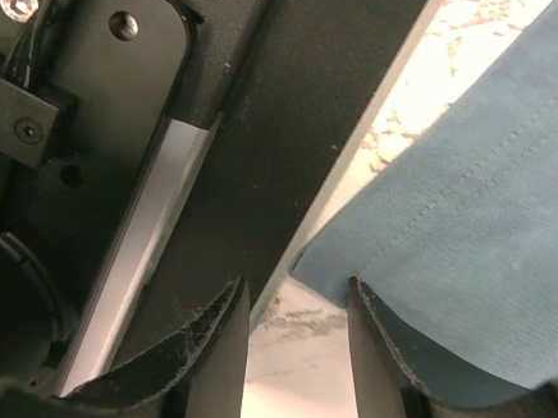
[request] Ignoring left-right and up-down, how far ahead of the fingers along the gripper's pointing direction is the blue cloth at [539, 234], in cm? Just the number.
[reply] 1.3
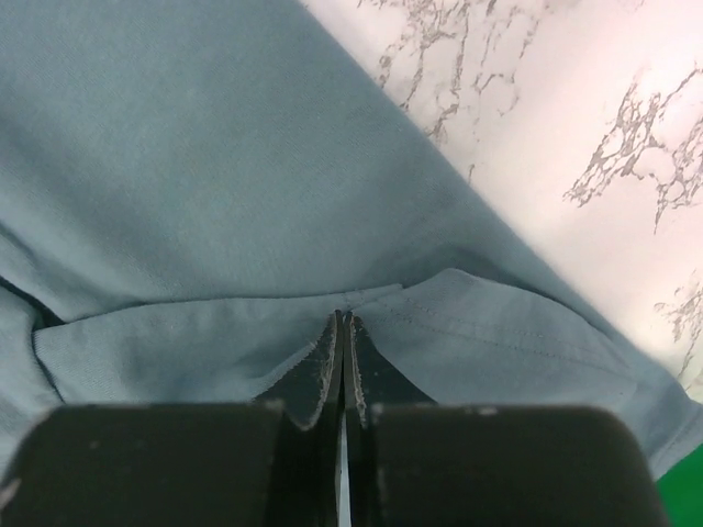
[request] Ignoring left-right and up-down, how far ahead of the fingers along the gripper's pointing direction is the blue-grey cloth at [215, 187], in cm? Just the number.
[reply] 2.7
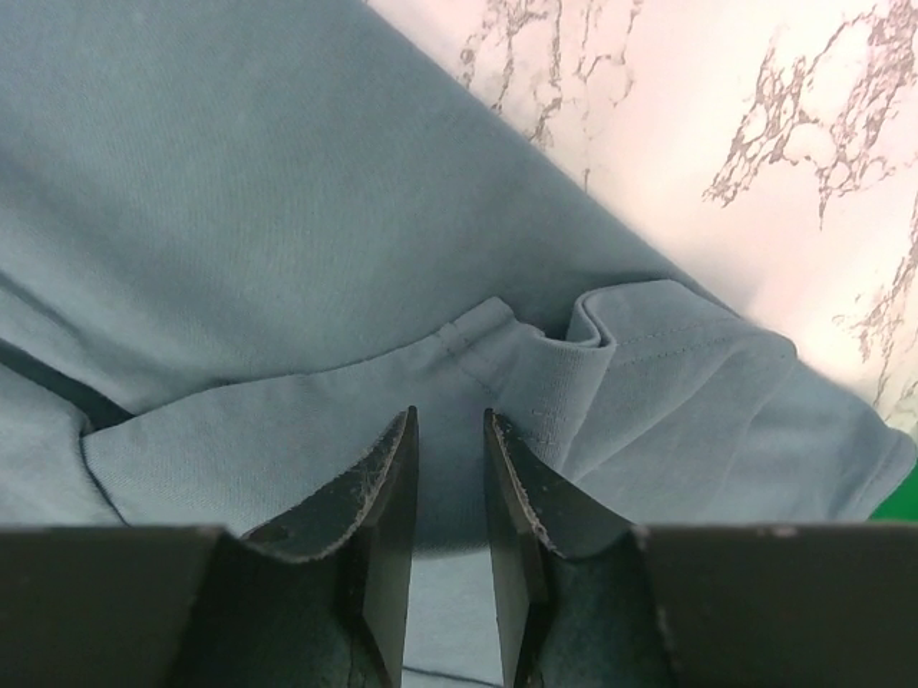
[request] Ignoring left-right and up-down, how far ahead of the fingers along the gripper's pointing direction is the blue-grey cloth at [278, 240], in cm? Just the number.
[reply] 3.8
